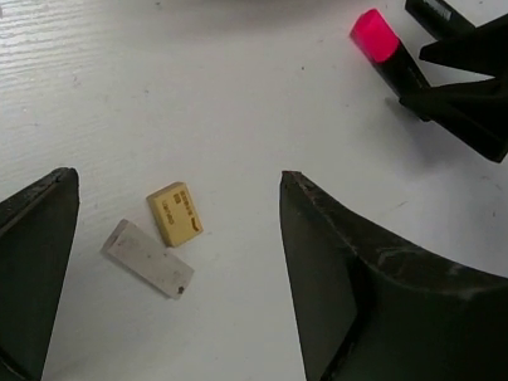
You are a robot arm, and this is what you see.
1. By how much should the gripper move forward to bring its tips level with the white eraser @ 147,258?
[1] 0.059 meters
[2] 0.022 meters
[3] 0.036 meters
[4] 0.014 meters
[3]
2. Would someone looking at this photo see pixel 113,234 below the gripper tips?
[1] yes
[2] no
[1]
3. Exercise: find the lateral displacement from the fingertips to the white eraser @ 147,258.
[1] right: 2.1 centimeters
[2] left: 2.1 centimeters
[2]
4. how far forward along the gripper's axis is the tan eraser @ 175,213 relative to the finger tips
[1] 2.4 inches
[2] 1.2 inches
[1]
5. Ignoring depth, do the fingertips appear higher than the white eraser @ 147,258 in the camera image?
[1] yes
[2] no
[1]
